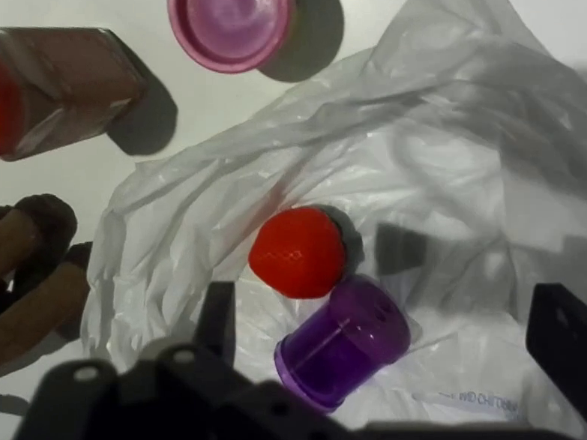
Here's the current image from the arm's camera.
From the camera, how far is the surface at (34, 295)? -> 29.7 centimetres.
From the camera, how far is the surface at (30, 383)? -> 38.5 centimetres.
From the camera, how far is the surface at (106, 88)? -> 25.1 centimetres.
